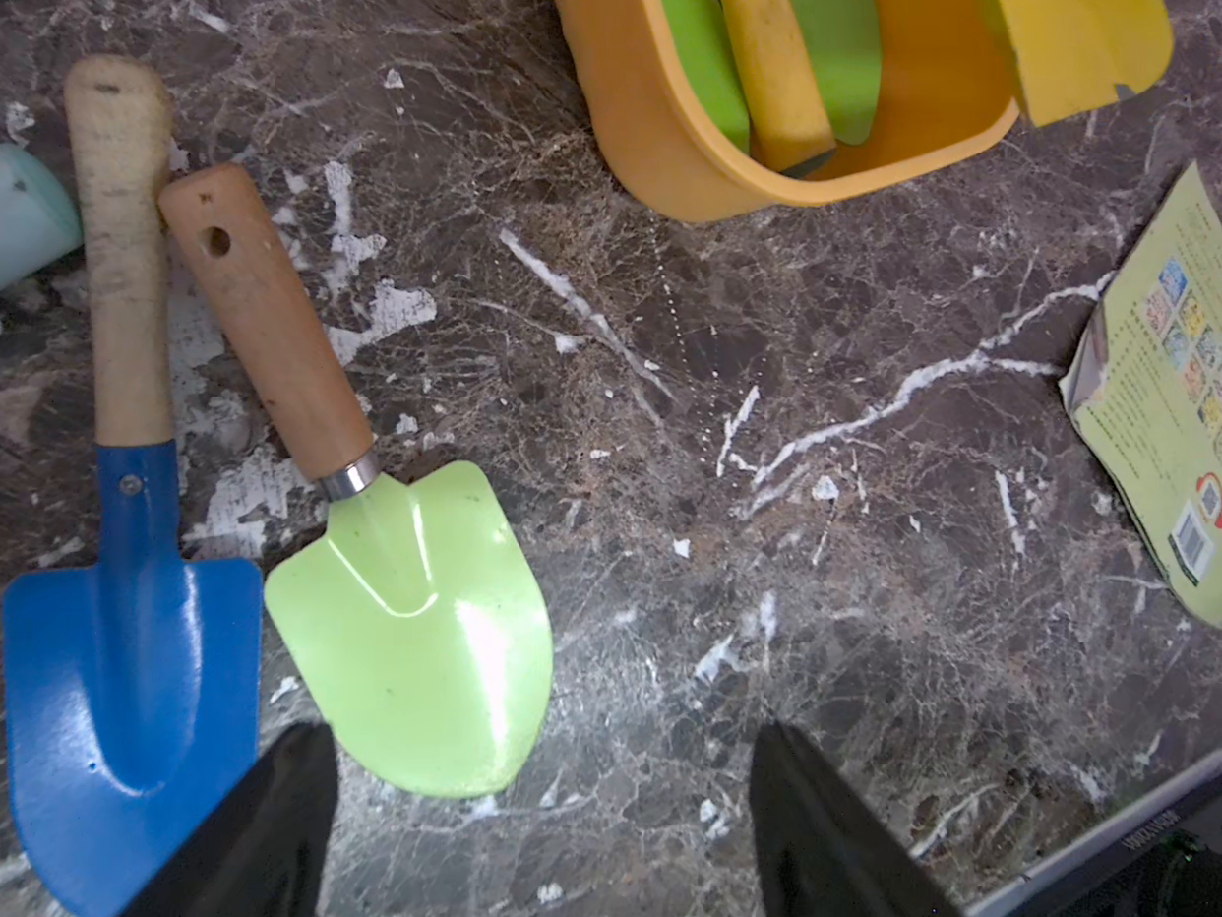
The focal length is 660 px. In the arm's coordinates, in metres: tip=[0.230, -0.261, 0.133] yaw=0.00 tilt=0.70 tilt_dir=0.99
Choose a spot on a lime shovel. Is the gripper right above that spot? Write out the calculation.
Lime shovel: pixel (408, 614)
Where the gripper would land: (380, 599)
Offset right in the image ≈ 0.009 m
Offset up in the image ≈ -0.005 m
Image right, in the arm's axes = (cos(yaw), sin(yaw)) = (cos(0.00), sin(0.00)) = (1.000, 0.000)
Image up, in the arm's axes = (-sin(yaw), cos(yaw)) = (0.000, 1.000)
Move = offset right * image right + offset up * image up = 0.009 * (1.000, 0.000) + (-0.005) * (0.000, 1.000) = (0.009, -0.005) m
Goal = tip + move = (0.230, -0.261) + (0.009, -0.005) = (0.239, -0.266) m
Length of the move = sqrt(0.009^2 + (-0.005)^2) = 0.010 m
Lined up (within 0.02 m)? 0.010 < 0.02, so yes
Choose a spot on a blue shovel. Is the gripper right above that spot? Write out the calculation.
Blue shovel: pixel (133, 639)
Where the gripper would land: (380, 599)
Offset right in the image ≈ -0.065 m
Offset up in the image ≈ -0.003 m
Image right, in the arm's axes = (cos(yaw), sin(yaw)) = (cos(0.00), sin(0.00)) = (1.000, 0.000)
Image up, in the arm's axes = (-sin(yaw), cos(yaw)) = (0.000, 1.000)
Move = offset right * image right + offset up * image up = -0.065 * (1.000, 0.000) + (-0.003) * (0.000, 1.000) = (-0.065, -0.003) m
Goal = tip + move = (0.230, -0.261) + (-0.065, -0.003) = (0.165, -0.264) m
Length of the move = sqrt((-0.065)^2 + (-0.003)^2) = 0.065 m
Lined up (within 0.02 m)? 0.065 >= 0.02, so no
